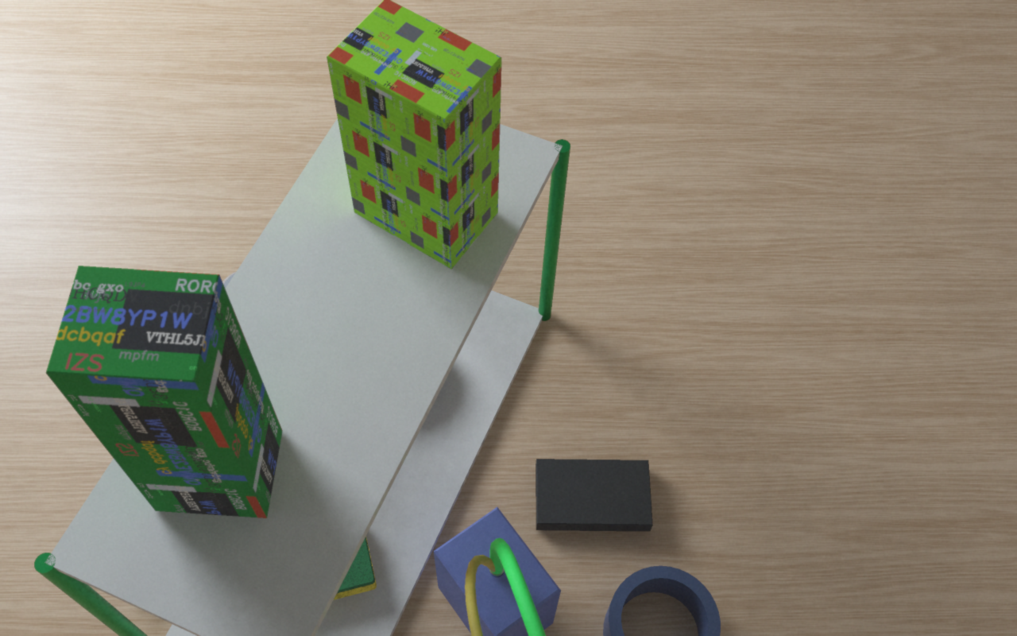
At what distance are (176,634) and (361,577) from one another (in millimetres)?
172

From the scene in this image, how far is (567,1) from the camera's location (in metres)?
1.363

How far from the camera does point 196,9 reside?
134.2cm

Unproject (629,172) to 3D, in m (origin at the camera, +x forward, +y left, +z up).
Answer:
(1.231, -0.140, 0.167)

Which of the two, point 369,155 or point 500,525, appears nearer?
point 369,155

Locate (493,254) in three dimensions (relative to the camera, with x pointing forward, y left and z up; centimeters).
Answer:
(83.3, 1.2, 5.0)

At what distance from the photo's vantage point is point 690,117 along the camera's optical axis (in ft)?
4.179

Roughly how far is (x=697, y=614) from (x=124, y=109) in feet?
2.826

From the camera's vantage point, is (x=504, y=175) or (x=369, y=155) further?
(x=504, y=175)

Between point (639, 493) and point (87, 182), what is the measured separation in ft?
2.322

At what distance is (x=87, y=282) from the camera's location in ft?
1.859

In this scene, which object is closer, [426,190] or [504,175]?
[426,190]

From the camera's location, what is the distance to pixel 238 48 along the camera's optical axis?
4.300ft

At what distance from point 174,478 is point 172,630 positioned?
1.157 feet

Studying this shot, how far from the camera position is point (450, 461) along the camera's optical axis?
104.1 cm

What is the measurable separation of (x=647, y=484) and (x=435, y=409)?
22.2 centimetres

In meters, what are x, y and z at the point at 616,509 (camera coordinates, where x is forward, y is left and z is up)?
(1.010, -0.103, -0.182)

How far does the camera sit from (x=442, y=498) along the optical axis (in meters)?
1.022

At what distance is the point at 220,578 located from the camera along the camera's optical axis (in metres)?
0.703

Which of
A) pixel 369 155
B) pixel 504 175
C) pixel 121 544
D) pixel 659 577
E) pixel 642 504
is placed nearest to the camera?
pixel 121 544

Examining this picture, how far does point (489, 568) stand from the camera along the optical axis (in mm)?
861

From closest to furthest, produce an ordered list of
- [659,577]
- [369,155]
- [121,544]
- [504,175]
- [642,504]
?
[121,544]
[369,155]
[504,175]
[659,577]
[642,504]
